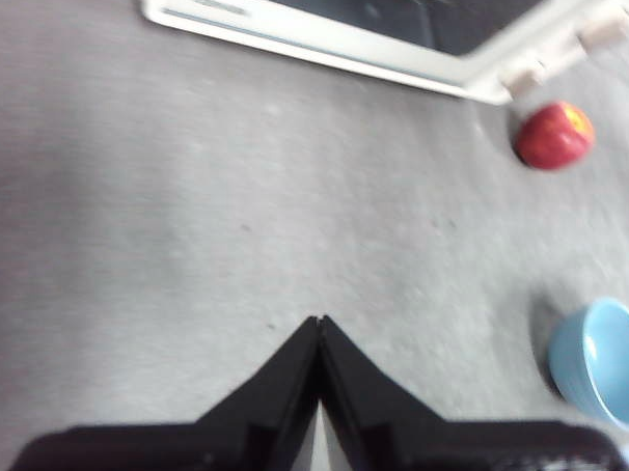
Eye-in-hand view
Subtracting the depth of point (328, 198) from that of the bowl at (599, 363) gives 10 cm.
Relative to the camera, point (181, 9) sits at a depth of 32 cm.
In this photo, of the apple at (554, 134) and point (227, 182), the one closer to the camera is point (227, 182).
The distance separating the apple at (554, 134) and the bowl at (599, 363) is roughly 24 cm.
